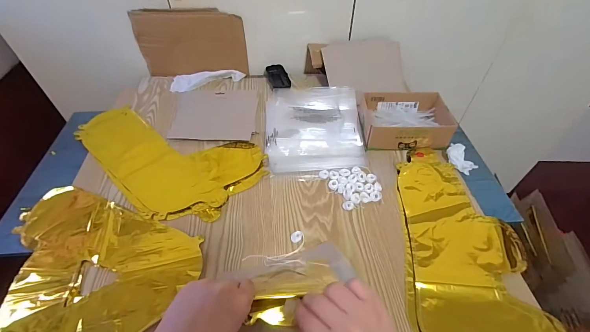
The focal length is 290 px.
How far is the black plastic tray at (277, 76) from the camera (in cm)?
81.3
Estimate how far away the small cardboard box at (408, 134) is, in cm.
67.1
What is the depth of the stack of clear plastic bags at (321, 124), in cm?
69.2
